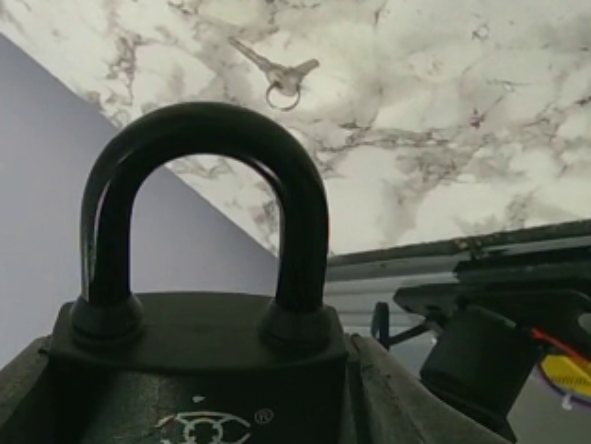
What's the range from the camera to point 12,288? about 650 mm
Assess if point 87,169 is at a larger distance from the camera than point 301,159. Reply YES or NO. YES
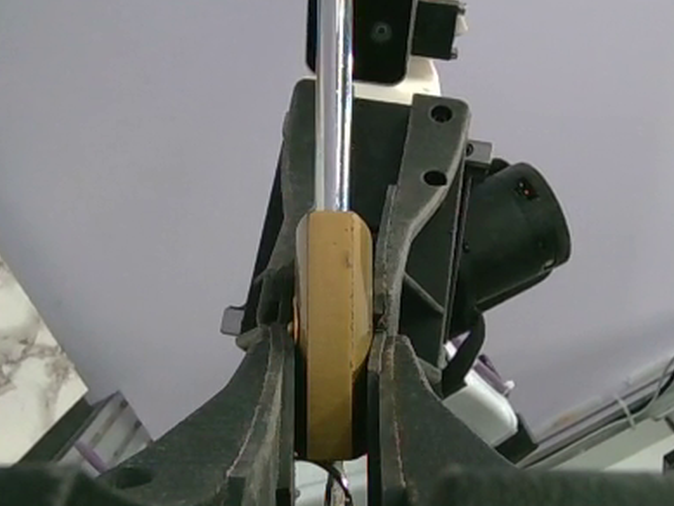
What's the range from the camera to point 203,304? about 778 mm
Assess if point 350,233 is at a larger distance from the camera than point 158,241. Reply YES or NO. NO
